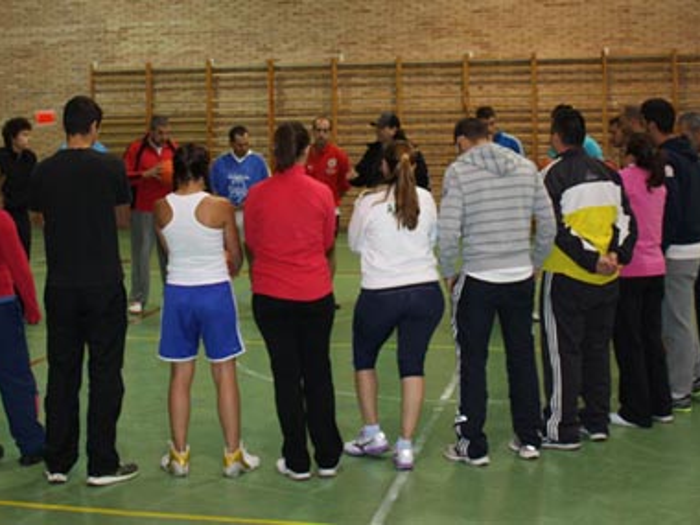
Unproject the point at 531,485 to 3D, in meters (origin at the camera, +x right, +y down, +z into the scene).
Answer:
(0.91, 1.12, 5.36)

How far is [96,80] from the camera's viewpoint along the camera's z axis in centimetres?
1926

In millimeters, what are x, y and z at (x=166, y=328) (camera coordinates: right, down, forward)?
(-927, 336, 5295)

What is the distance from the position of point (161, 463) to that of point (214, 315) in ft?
3.35

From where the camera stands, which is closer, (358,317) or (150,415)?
(358,317)

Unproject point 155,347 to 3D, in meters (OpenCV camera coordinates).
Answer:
(-1.65, 0.72, 8.90)

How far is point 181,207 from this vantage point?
5218mm

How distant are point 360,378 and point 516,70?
13.4m

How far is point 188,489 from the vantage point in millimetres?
5313

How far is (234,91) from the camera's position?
62.3 feet

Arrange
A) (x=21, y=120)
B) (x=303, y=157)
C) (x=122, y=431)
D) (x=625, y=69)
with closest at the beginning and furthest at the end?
1. (x=303, y=157)
2. (x=122, y=431)
3. (x=21, y=120)
4. (x=625, y=69)

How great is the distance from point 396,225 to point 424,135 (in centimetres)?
1344

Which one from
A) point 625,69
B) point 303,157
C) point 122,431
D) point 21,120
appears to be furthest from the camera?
point 625,69

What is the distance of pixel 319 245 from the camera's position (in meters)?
5.23

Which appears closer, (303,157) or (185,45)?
(303,157)

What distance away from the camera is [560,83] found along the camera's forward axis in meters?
18.1

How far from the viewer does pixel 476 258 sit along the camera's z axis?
551cm

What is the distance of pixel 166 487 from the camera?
17.5 feet

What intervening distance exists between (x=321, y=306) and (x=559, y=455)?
5.48ft

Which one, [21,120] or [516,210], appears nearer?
[516,210]

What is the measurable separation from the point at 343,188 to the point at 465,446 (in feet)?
15.6

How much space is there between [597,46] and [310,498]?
46.9ft

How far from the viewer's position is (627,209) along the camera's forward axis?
5.95 meters
